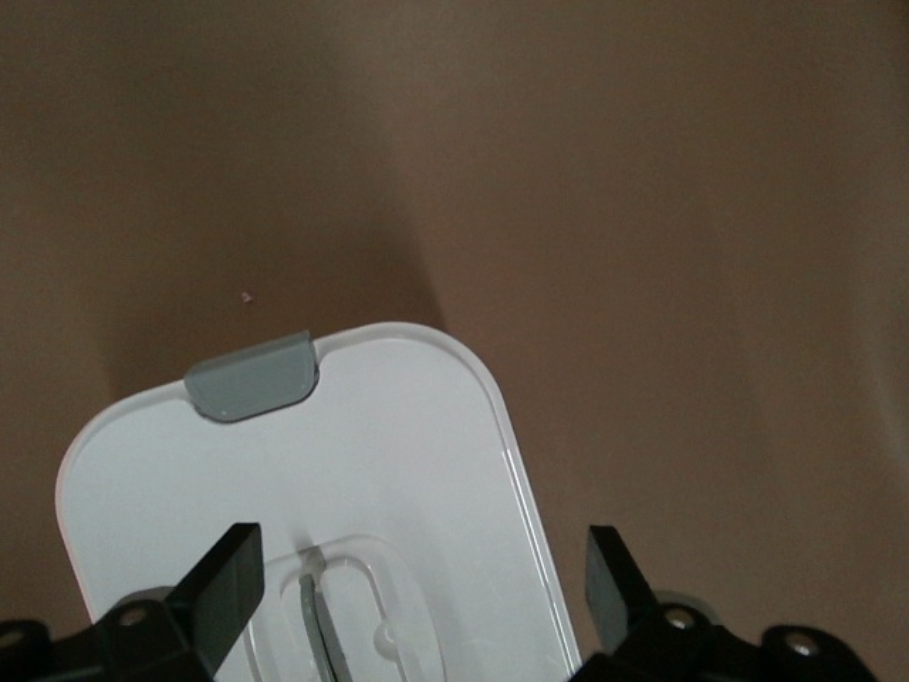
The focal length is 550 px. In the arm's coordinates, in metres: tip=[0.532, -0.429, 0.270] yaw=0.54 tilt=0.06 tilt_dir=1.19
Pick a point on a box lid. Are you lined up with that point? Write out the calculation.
Box lid: at (387, 490)
Spot straight below the gripper: (428, 457)
Gap right in the picture ≈ -0.021 m
Gap up in the picture ≈ -0.018 m
Picture right, in the arm's axes = (cos(yaw), sin(yaw)) = (cos(0.54), sin(0.54)) = (0.858, 0.514)
Picture up, in the arm's axes = (-sin(yaw), cos(yaw)) = (-0.514, 0.858)
Move = gap right * picture right + gap up * picture up = -0.021 * (0.858, 0.514) + (-0.018) * (-0.514, 0.858) = (-0.009, -0.026) m
Goal = tip + move = (0.532, -0.429) + (-0.009, -0.026) = (0.523, -0.455) m
Length of the move = sqrt((-0.009)^2 + (-0.026)^2) = 0.028 m
Lined up (within 0.02 m)? 0.028 >= 0.02, so no
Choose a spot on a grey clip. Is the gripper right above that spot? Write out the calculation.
Grey clip: at (273, 375)
Spot straight below the gripper: (428, 457)
Gap right in the picture ≈ -0.075 m
Gap up in the picture ≈ 0.045 m
Picture right, in the arm's axes = (cos(yaw), sin(yaw)) = (cos(0.54), sin(0.54)) = (0.858, 0.514)
Picture up, in the arm's axes = (-sin(yaw), cos(yaw)) = (-0.514, 0.858)
Move = gap right * picture right + gap up * picture up = -0.075 * (0.858, 0.514) + 0.045 * (-0.514, 0.858) = (-0.087, 0.000) m
Goal = tip + move = (0.532, -0.429) + (-0.087, 0.000) = (0.445, -0.429) m
Length of the move = sqrt((-0.087)^2 + 0.000^2) = 0.087 m
Lined up (within 0.02 m)? 0.087 >= 0.02, so no
